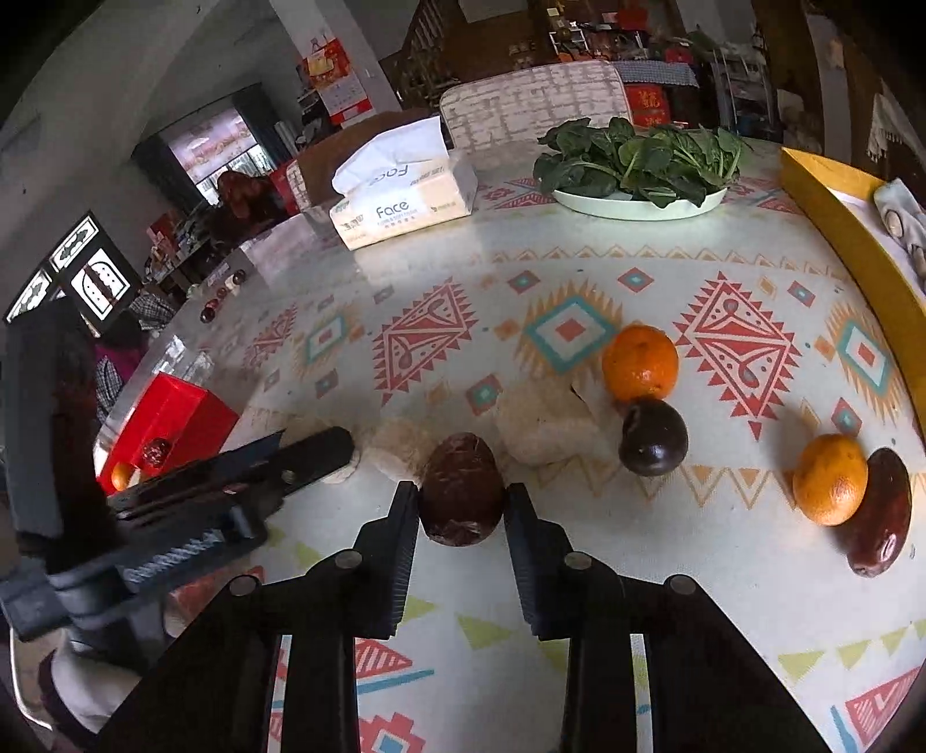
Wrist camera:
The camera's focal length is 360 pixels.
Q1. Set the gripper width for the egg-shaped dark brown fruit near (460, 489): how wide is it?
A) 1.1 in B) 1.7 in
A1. A)

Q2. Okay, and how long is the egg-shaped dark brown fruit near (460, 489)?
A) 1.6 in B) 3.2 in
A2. A)

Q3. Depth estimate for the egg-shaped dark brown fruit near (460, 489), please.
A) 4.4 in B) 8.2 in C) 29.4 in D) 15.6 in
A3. A)

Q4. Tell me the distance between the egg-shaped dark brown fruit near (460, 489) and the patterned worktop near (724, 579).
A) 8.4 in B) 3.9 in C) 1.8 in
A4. B)

